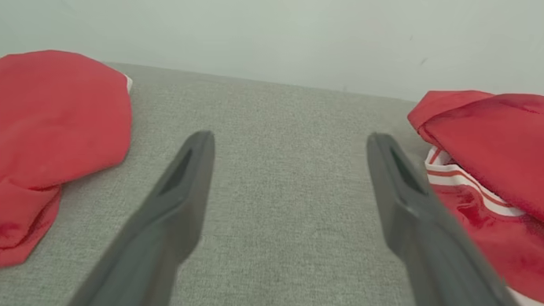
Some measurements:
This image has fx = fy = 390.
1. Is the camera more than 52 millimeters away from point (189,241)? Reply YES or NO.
YES.
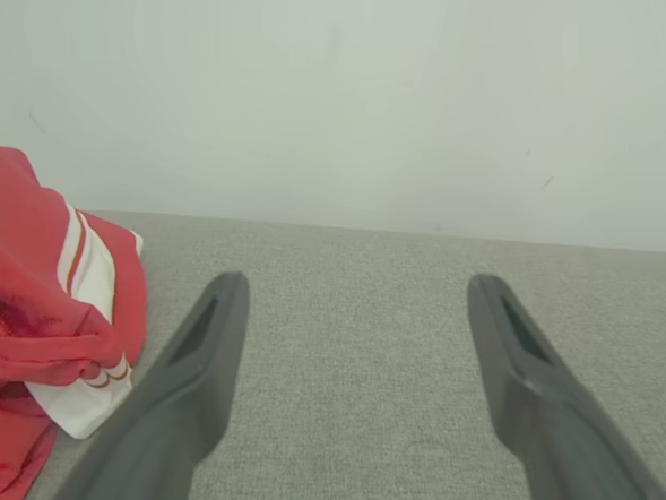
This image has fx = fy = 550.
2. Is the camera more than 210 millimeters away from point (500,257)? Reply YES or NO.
YES.
